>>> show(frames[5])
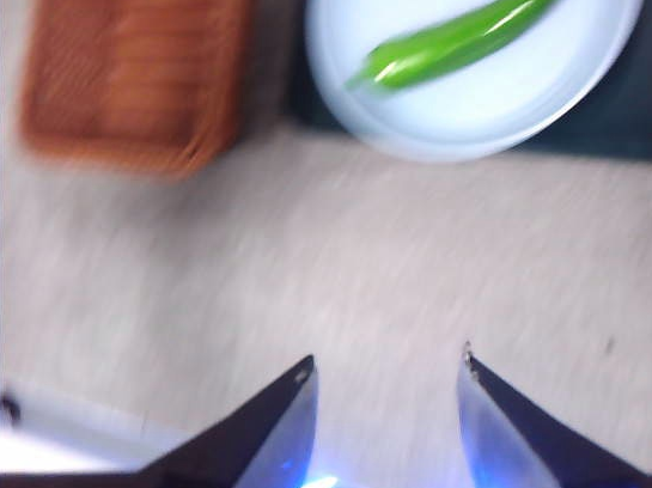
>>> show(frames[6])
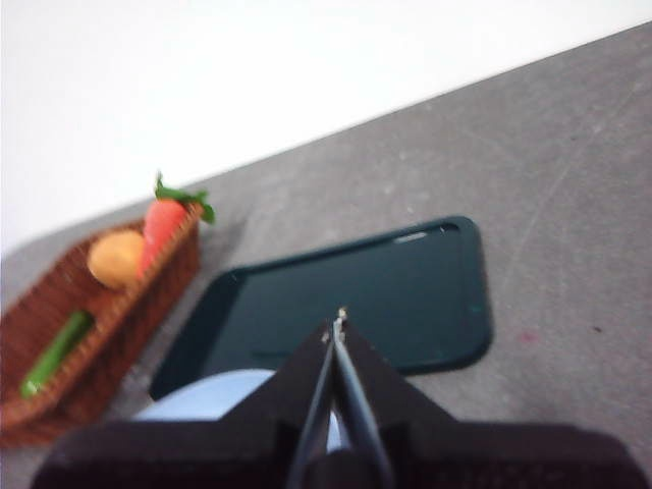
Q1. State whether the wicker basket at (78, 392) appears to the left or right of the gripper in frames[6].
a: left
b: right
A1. a

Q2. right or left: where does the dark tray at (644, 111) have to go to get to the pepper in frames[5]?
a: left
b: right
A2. a

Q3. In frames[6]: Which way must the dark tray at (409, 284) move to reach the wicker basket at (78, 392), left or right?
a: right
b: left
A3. b

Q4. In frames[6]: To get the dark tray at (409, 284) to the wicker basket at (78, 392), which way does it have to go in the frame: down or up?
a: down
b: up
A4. a

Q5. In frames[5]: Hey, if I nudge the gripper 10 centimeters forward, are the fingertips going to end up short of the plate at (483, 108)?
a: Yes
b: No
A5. a

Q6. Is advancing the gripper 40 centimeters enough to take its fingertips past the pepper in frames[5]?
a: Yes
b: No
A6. a

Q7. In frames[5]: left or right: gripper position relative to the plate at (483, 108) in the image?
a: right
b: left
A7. b

